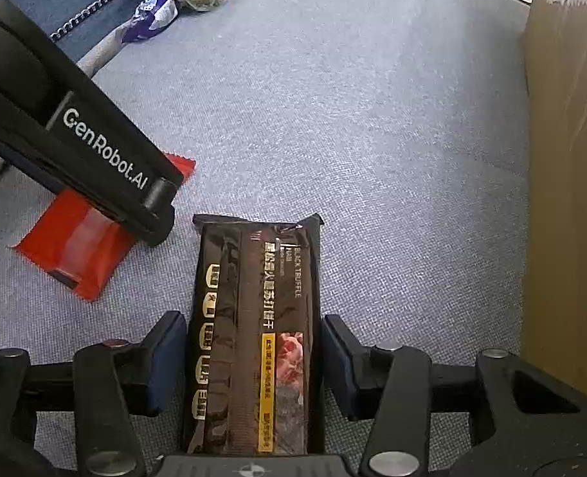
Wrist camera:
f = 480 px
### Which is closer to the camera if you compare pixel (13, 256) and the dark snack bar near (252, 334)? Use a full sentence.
When pixel (13, 256) and the dark snack bar near (252, 334) are compared by distance to the camera, the closer is the dark snack bar near (252, 334).

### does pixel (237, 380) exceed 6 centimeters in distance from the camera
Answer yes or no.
Yes

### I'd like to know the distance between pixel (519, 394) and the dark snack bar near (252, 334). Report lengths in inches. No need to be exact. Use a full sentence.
From pixel (519, 394) to the dark snack bar near (252, 334) it is 3 inches.

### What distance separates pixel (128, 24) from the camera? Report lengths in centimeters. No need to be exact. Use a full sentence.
The distance from the camera to pixel (128, 24) is 30 centimeters.

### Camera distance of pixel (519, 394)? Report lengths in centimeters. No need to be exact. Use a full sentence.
The z-distance from the camera to pixel (519, 394) is 8 centimeters.

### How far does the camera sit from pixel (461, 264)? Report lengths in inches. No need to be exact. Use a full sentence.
The distance between the lens and pixel (461, 264) is 7 inches.

